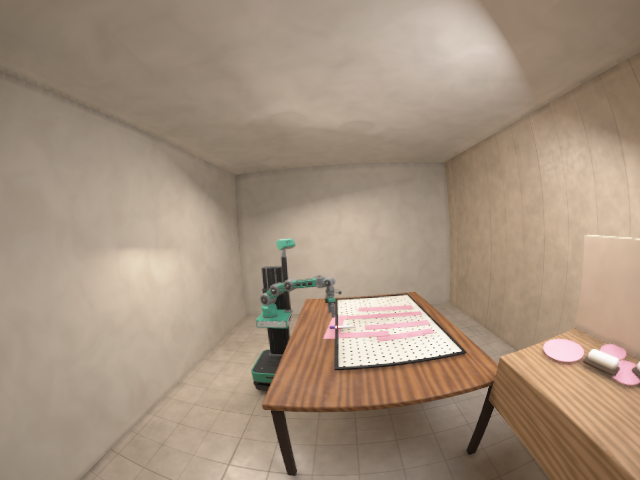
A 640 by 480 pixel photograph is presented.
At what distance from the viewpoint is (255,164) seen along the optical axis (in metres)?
3.782

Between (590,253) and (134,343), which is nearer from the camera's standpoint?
(590,253)

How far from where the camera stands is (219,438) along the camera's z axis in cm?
138.3

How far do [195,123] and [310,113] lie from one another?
1121mm

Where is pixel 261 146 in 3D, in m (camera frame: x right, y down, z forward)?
(-0.753, -1.203, 2.944)

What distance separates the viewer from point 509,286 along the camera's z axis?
93.30 inches

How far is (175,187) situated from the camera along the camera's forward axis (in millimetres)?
2477

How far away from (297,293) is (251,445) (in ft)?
10.146

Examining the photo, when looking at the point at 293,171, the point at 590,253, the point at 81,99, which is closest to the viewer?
the point at 590,253

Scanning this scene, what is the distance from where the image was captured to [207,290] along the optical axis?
10.232 feet

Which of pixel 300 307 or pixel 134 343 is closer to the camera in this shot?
pixel 134 343

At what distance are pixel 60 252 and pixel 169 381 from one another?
1.724 metres

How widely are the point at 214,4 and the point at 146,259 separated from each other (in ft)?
7.072

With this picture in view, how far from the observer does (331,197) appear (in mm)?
4246

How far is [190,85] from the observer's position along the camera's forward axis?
1341mm

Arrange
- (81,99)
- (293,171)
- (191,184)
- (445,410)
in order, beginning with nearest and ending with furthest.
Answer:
(81,99) < (445,410) < (191,184) < (293,171)

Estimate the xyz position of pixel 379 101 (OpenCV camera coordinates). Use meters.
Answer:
(0.527, -1.226, 1.893)

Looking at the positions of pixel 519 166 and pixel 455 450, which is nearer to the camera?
pixel 455 450

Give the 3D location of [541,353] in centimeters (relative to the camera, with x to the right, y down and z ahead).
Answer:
(113.7, 58.3, 79.6)

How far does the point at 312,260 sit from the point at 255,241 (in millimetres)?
1099

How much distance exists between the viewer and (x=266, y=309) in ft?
6.999

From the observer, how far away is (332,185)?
13.885 feet

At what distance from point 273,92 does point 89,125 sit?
1539 mm
